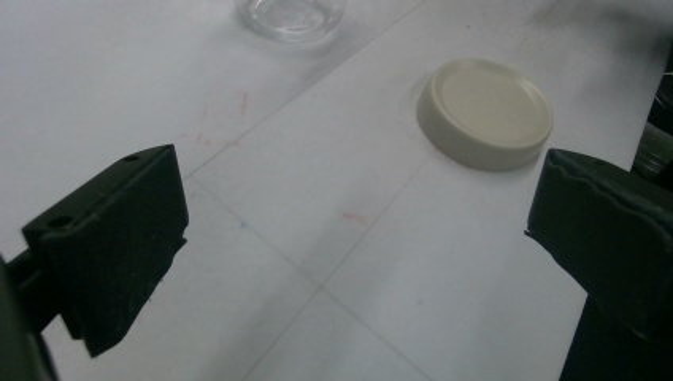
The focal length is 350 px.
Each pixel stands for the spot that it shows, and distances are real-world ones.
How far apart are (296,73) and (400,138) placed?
0.085m

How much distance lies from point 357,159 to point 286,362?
0.372 feet

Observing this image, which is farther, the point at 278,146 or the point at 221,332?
the point at 278,146

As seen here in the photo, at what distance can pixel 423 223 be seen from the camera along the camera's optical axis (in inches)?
7.32

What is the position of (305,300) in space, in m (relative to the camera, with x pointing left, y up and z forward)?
(0.014, -0.050, 0.156)

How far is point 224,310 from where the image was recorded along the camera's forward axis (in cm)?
14.9

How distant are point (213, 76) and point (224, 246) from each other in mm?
121

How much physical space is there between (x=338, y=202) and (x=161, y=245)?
117 millimetres

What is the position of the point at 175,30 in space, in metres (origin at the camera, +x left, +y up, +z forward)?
(0.115, 0.114, 0.244)

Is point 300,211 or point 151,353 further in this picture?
point 300,211

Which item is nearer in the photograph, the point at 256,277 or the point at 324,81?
the point at 256,277

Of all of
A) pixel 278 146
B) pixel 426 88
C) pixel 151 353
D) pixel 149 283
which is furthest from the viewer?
pixel 426 88

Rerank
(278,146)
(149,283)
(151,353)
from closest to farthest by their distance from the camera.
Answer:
(149,283), (151,353), (278,146)

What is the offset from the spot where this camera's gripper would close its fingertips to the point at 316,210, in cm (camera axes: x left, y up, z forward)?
(1.5, -1.5, 7.4)

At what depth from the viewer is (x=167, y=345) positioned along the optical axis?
0.455 feet

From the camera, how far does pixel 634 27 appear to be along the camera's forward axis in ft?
1.113

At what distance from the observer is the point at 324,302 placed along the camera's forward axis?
15.6cm

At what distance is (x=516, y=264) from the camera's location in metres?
0.180

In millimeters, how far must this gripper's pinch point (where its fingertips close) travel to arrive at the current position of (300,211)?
77

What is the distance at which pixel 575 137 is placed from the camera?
9.43 inches

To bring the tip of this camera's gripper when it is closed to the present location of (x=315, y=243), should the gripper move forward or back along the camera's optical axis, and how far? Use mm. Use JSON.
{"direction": "forward", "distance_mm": 64}

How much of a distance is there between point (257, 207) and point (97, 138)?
99 mm

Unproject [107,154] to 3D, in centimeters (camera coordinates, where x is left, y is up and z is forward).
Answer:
(12.3, 1.9, 18.4)

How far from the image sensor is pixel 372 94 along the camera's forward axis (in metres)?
0.234

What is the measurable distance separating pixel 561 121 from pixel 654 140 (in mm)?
72

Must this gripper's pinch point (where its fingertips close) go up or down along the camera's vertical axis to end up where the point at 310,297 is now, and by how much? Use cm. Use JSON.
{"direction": "down", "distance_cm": 5.3}

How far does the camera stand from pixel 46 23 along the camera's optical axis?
0.231 m
